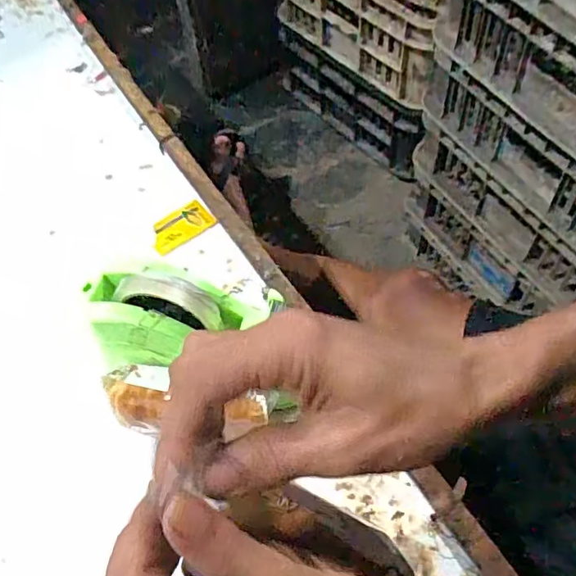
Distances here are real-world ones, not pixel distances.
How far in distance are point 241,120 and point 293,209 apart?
0.30 meters

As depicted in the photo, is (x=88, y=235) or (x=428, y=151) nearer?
(x=88, y=235)

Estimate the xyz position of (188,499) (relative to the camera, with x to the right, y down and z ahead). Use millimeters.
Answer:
(-35, 76, 178)

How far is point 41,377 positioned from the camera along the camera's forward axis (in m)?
0.54

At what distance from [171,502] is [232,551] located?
0.03 metres

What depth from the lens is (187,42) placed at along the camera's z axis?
4.061 ft

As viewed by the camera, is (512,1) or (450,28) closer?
(512,1)

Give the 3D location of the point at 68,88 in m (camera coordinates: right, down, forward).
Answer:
(-0.304, -0.256, 0.821)

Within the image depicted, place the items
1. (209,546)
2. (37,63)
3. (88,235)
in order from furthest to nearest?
(37,63) > (88,235) > (209,546)

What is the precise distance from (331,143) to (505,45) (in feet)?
1.71

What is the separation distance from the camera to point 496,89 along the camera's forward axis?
647mm

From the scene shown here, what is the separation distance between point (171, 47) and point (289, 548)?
1230 millimetres

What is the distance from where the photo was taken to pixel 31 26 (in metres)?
0.92

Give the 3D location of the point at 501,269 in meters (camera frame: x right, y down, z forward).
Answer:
(0.286, -0.012, 0.766)

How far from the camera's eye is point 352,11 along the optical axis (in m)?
0.99

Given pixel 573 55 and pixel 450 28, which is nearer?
pixel 573 55

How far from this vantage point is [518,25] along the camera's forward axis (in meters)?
0.60

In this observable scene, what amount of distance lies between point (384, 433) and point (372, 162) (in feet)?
3.19

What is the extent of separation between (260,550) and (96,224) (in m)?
0.54

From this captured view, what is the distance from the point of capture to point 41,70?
0.85 metres

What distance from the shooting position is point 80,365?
524 millimetres

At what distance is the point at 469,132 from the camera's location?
0.73 metres

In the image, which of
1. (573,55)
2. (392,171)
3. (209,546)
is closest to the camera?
(209,546)
